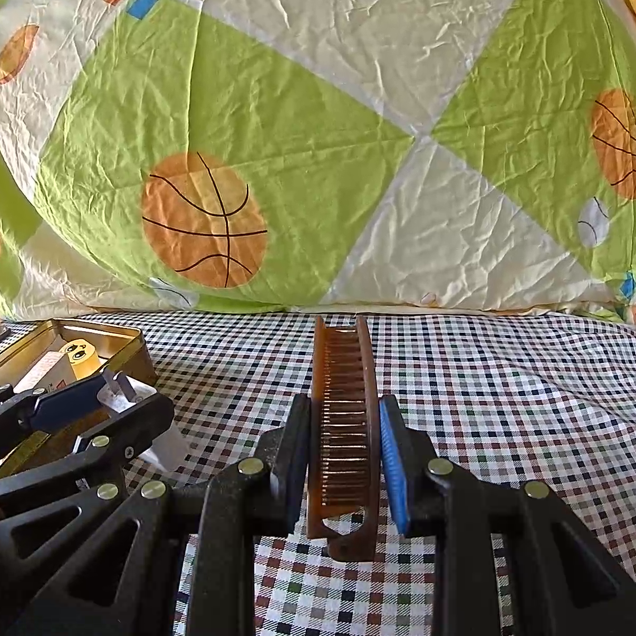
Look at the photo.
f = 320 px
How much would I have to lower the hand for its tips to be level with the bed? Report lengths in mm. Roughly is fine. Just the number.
84

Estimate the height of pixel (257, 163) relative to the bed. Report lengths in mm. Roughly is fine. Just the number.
182

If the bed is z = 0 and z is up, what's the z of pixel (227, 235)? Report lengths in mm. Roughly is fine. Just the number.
108

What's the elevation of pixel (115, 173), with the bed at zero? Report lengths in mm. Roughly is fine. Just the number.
204

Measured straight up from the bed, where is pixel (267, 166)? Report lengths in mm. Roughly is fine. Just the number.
178

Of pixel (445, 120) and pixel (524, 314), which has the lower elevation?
pixel (524, 314)

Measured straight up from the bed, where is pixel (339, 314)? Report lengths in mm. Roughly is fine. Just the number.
0

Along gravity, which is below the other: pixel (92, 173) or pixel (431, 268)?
pixel (431, 268)

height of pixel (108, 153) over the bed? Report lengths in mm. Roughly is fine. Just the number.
232

